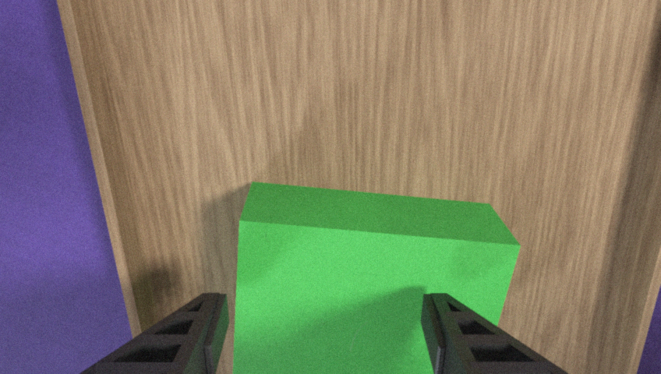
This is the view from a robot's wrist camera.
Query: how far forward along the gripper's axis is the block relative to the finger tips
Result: ~7 mm
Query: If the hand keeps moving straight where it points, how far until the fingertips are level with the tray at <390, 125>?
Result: ~36 mm
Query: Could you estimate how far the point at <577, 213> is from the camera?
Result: ~169 mm
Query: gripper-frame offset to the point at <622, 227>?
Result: right: 101 mm, up: 5 mm, forward: 36 mm
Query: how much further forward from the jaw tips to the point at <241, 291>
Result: ~6 mm
